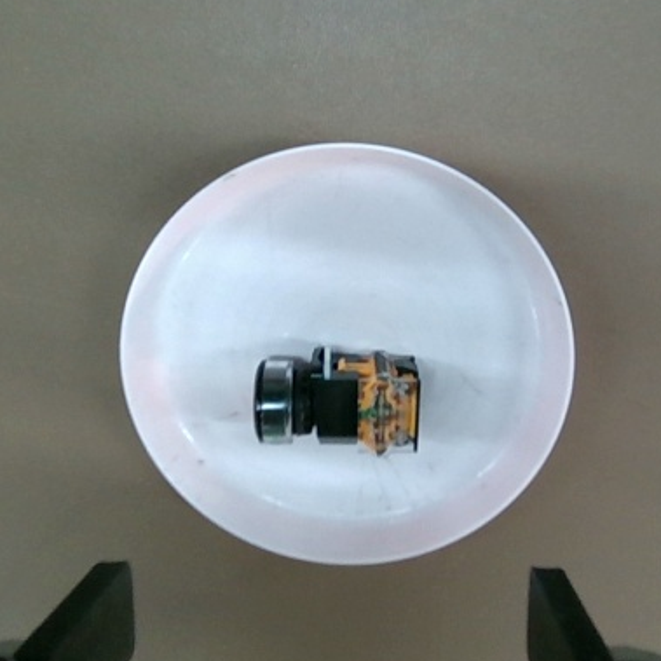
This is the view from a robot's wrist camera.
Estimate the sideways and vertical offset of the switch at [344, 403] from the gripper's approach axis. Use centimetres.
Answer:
left: 0.3 and up: 2.1
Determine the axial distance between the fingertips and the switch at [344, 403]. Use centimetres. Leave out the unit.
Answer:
10.7
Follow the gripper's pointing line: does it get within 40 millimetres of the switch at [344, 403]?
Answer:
yep
